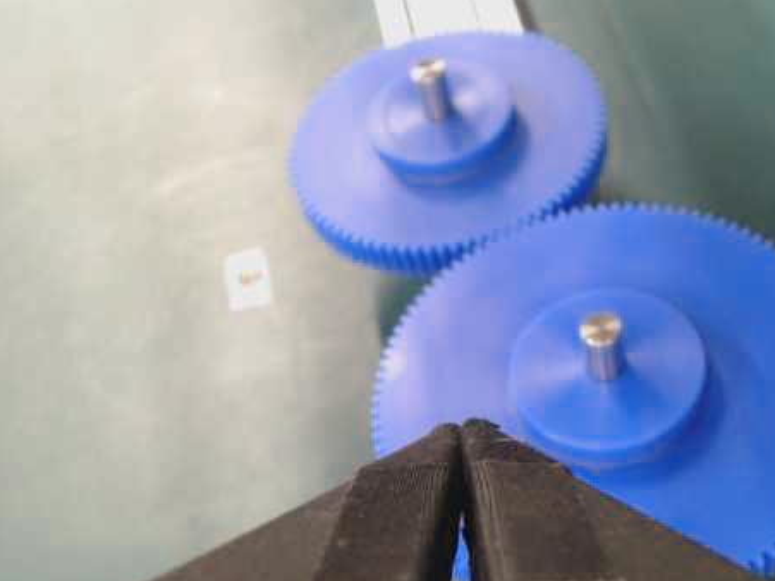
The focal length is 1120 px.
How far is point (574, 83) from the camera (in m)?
0.413
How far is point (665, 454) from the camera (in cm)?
32.0
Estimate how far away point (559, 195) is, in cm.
38.5
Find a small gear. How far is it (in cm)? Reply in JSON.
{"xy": [445, 141], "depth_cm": 39.3}
